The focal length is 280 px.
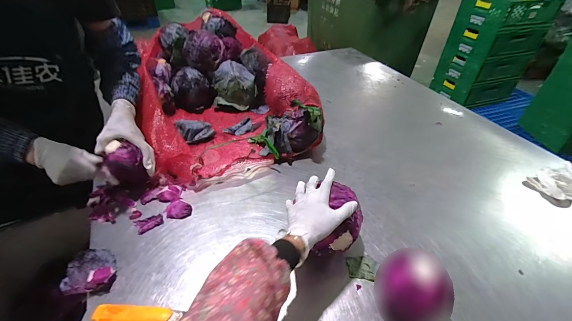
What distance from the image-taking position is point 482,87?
86.71 inches

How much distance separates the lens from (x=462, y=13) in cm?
211.2

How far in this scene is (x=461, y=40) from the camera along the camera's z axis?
2137mm

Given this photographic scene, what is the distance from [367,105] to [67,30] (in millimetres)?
931

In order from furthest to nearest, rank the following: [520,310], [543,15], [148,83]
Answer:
1. [543,15]
2. [148,83]
3. [520,310]

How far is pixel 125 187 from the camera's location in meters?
0.66

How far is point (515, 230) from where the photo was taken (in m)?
0.64

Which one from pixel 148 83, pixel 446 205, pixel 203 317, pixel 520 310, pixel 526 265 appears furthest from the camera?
pixel 148 83

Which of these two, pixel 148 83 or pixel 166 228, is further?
pixel 148 83

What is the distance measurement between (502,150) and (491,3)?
1659 millimetres

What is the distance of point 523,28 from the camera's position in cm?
195.9

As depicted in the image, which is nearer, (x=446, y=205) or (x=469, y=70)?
(x=446, y=205)

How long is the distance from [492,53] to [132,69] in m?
2.38

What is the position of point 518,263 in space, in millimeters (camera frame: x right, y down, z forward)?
(490, 218, 578)

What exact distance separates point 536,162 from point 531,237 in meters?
0.33

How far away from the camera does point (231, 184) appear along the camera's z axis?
0.75 m

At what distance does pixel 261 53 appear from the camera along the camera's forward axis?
1.05 metres

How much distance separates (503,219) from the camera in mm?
666

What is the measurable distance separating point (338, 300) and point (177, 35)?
38.11 inches

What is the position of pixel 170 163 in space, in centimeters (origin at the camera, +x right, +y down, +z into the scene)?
(-30.0, 0.9, 73.4)

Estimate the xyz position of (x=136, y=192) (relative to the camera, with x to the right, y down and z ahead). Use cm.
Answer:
(-35.8, 7.7, 68.2)

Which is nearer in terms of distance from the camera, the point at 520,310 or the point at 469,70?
the point at 520,310

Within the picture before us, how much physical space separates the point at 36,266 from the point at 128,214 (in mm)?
468
